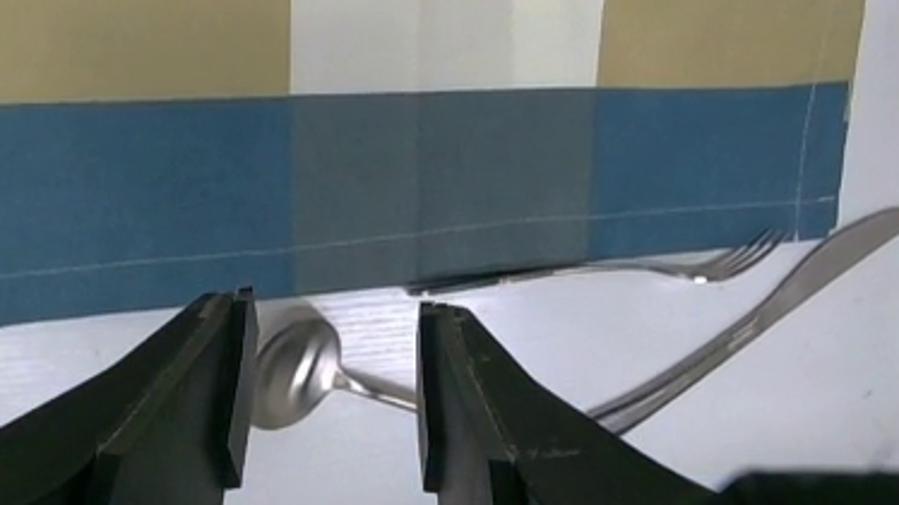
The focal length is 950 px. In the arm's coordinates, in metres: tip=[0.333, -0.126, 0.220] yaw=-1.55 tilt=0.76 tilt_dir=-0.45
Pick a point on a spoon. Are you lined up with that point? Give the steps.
Spoon: at (301, 369)
Where the gripper would land if it went straight down: (122, 142)
Error right in the image: about 0.064 m
Error up in the image: about -0.093 m
Image right, in the arm's axes = (cos(yaw), sin(yaw)) = (cos(-1.55), sin(-1.55)) = (0.021, -1.000)
Image up, in the arm's axes = (-sin(yaw), cos(yaw)) = (1.000, 0.021)
Move = error right * image right + error up * image up = 0.064 * (0.021, -1.000) + (-0.093) * (1.000, 0.021) = (-0.092, -0.066) m
Target = tip + move = (0.333, -0.126) + (-0.092, -0.066) = (0.241, -0.192) m
Distance to move = sqrt((-0.092)^2 + (-0.066)^2) = 0.113 m
Lined up (within 0.02 m)? 0.113 >= 0.02, so no
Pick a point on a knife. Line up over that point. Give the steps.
Knife: at (852, 244)
Where the gripper would land if it went straight down: (122, 142)
Error right in the image: about 0.369 m
Error up in the image: about -0.072 m
Image right, in the arm's axes = (cos(yaw), sin(yaw)) = (cos(-1.55), sin(-1.55)) = (0.021, -1.000)
Image up, in the arm's axes = (-sin(yaw), cos(yaw)) = (1.000, 0.021)
Move = error right * image right + error up * image up = 0.369 * (0.021, -1.000) + (-0.072) * (1.000, 0.021) = (-0.064, -0.371) m
Target = tip + move = (0.333, -0.126) + (-0.064, -0.371) = (0.269, -0.497) m
Distance to move = sqrt((-0.064)^2 + (-0.371)^2) = 0.376 m
Lined up already (within 0.02 m)? 0.376 >= 0.02, so no
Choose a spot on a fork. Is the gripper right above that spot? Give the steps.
Fork: at (734, 260)
Where the gripper would land if it went straight down: (122, 142)
Error right in the image: about 0.290 m
Error up in the image: about -0.073 m
Image right, in the arm's axes = (cos(yaw), sin(yaw)) = (cos(-1.55), sin(-1.55)) = (0.021, -1.000)
Image up, in the arm's axes = (-sin(yaw), cos(yaw)) = (1.000, 0.021)
Move = error right * image right + error up * image up = 0.290 * (0.021, -1.000) + (-0.073) * (1.000, 0.021) = (-0.067, -0.292) m
Target = tip + move = (0.333, -0.126) + (-0.067, -0.292) = (0.266, -0.418) m
Distance to move = sqrt((-0.067)^2 + (-0.292)^2) = 0.300 m
Lined up (within 0.02 m)? 0.300 >= 0.02, so no
